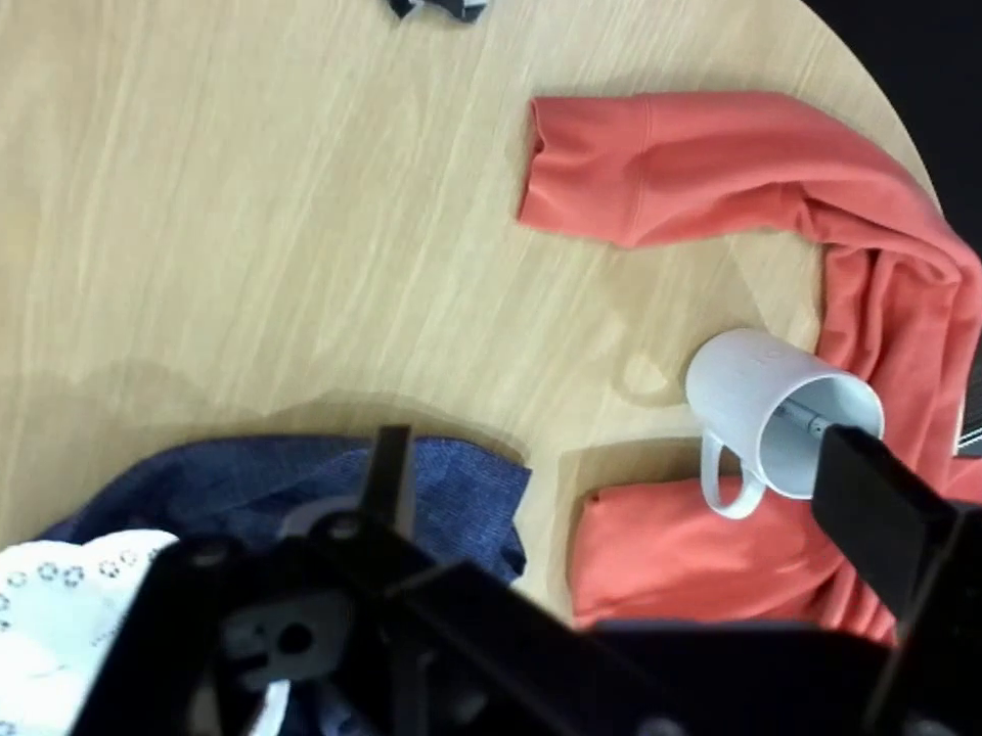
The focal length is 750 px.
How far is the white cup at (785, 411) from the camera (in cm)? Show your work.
True size ≈ 11.3 cm
Edges: (773, 337), (800, 499)
Apparent size = √((800 - 773)² + (499 - 337)²) = 164 px
Depth = focal length · true size / apparent size = 750 · 11.3 / 164 = 51.7 cm
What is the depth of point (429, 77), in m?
0.49
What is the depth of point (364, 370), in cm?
55.0
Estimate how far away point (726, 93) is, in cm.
51.0
